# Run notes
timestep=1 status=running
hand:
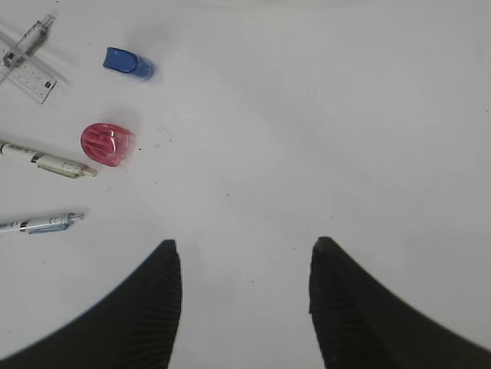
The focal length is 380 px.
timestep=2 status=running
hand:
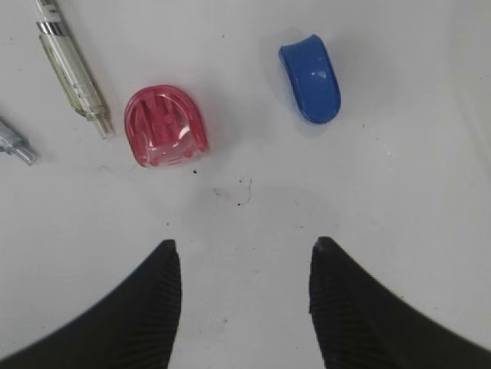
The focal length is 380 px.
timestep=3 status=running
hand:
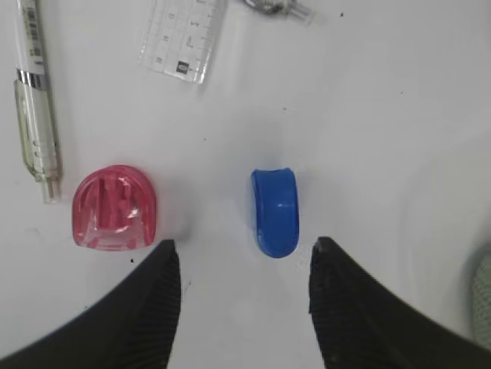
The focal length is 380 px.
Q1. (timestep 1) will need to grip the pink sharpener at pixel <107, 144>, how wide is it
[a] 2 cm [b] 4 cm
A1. [b] 4 cm

